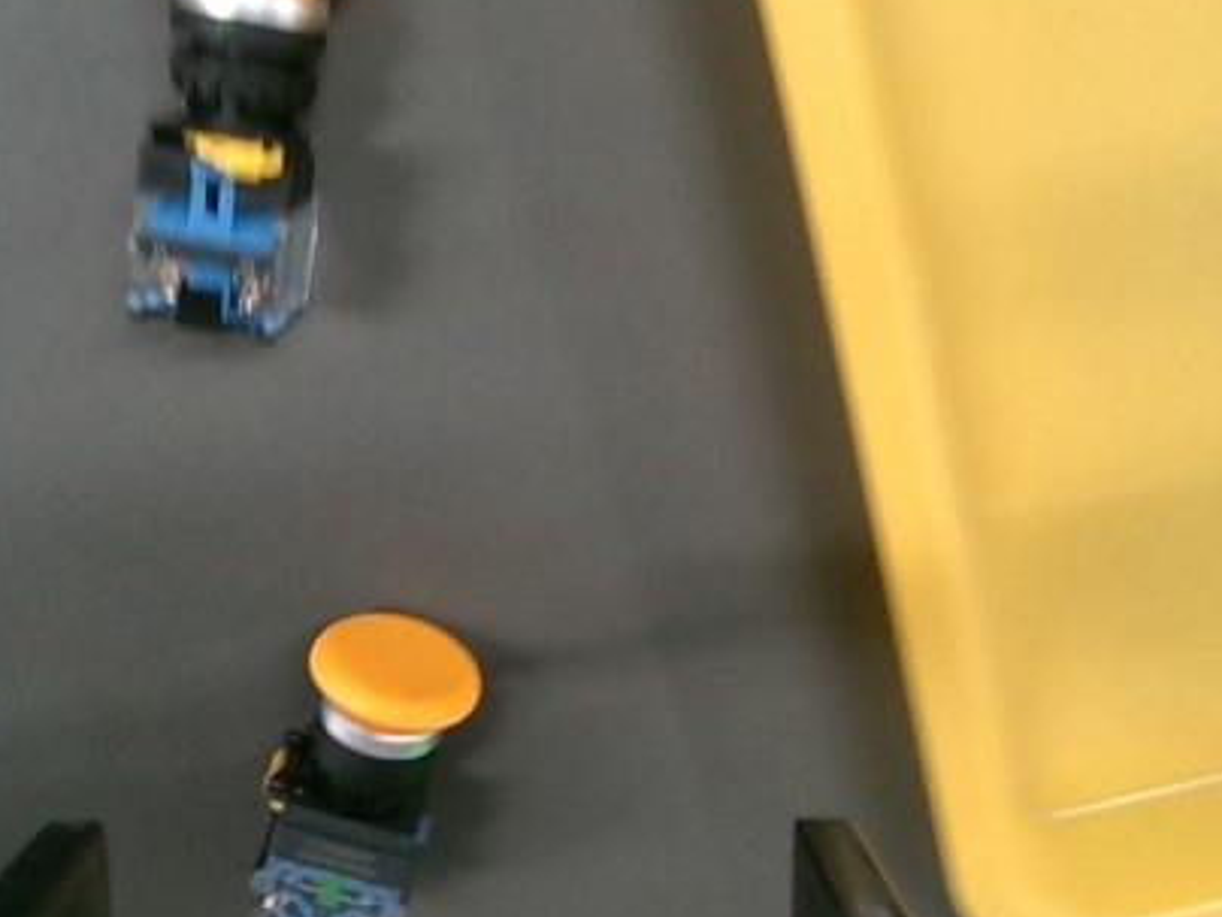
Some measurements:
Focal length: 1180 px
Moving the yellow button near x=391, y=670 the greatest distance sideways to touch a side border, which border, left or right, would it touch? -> right
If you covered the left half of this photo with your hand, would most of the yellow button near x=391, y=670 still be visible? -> no
